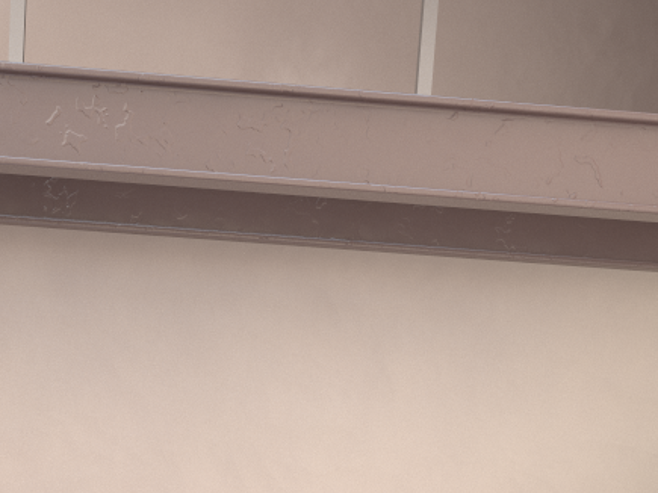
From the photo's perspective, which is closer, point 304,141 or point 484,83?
point 304,141

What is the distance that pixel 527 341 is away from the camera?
12.7 feet

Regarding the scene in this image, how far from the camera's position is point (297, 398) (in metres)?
3.75

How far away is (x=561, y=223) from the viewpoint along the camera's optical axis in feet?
12.8

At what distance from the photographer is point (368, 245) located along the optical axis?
3.79 metres

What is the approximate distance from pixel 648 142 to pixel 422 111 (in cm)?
50

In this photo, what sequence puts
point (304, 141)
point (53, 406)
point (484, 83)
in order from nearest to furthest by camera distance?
point (304, 141) → point (53, 406) → point (484, 83)

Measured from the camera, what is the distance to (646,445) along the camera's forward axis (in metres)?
3.86

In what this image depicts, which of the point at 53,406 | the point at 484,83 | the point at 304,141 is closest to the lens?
the point at 304,141

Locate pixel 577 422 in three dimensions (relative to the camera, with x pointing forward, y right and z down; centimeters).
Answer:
(384, 68, 47)

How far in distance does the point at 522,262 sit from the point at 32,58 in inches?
99.1

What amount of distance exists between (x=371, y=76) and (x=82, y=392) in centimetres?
249

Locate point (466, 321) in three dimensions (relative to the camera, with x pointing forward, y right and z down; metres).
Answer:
(3.84, 0.37, 0.20)

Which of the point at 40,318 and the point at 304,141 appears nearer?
the point at 304,141

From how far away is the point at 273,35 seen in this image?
5768 millimetres

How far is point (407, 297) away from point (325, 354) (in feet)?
0.87

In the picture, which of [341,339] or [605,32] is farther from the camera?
[605,32]

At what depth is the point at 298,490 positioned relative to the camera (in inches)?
146

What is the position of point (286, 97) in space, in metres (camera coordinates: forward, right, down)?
(3.13, -0.09, -0.30)

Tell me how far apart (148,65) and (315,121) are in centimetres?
267

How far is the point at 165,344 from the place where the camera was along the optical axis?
3.72 metres

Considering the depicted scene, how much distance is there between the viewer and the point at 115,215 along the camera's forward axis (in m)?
3.74

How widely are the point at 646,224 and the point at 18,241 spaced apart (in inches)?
65.8
